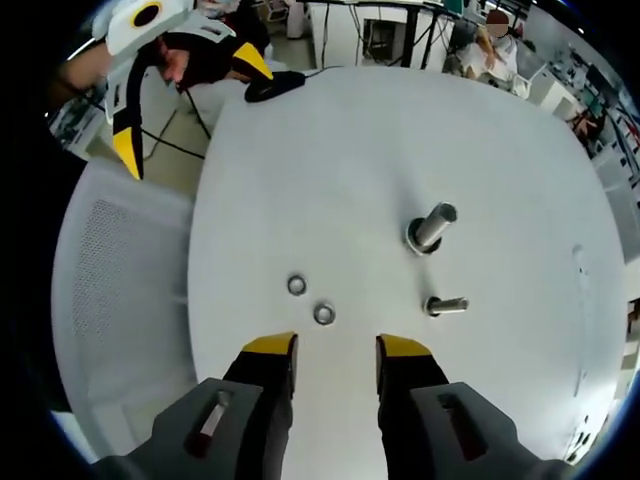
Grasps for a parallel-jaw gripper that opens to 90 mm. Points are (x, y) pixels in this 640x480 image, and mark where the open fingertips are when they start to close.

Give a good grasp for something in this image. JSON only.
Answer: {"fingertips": [[422, 327], [463, 286]]}

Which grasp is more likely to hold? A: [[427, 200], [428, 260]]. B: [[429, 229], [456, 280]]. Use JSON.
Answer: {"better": "A", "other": "finger_hits_object"}

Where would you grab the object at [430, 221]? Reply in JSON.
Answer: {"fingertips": [[413, 212], [448, 248]]}

